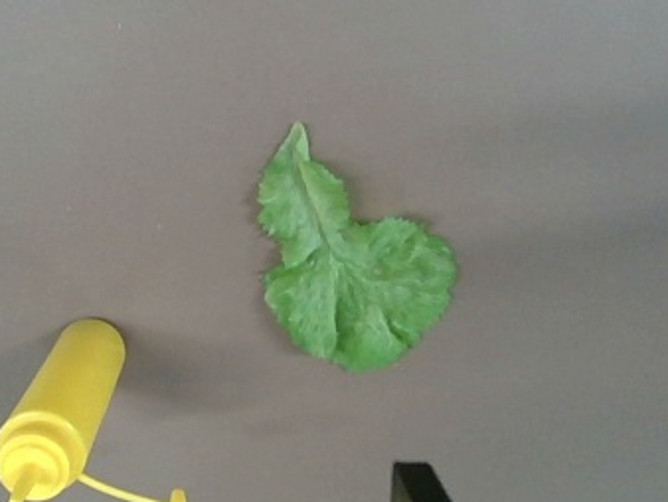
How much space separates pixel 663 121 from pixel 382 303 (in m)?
0.213

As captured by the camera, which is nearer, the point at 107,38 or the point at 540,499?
the point at 107,38

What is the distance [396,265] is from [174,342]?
158 millimetres

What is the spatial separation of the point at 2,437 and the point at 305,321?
8.04 inches

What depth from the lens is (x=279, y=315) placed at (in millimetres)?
508

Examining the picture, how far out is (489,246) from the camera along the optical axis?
527mm

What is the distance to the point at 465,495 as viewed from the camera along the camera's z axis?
580 millimetres

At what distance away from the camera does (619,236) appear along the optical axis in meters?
0.535

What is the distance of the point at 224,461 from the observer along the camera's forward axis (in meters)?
0.551

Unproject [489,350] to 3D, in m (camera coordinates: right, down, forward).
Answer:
(0.104, 0.068, 0.549)

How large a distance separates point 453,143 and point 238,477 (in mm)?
279

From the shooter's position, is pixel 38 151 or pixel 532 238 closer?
pixel 38 151

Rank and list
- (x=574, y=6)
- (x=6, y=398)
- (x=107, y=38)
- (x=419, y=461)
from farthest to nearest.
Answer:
(x=419, y=461), (x=6, y=398), (x=574, y=6), (x=107, y=38)

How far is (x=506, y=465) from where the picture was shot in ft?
1.891

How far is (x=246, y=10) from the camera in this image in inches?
18.25

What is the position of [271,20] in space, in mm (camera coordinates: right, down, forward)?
(-39, -143, 467)

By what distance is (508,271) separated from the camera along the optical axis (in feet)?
1.751

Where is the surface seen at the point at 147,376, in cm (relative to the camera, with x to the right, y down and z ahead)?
(-13.0, 8.7, 52.6)

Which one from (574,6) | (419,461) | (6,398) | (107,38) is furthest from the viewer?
(419,461)

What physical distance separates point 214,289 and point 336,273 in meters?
0.083

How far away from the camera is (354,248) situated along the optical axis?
0.503m

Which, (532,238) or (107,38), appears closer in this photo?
(107,38)

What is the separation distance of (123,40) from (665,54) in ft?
1.113
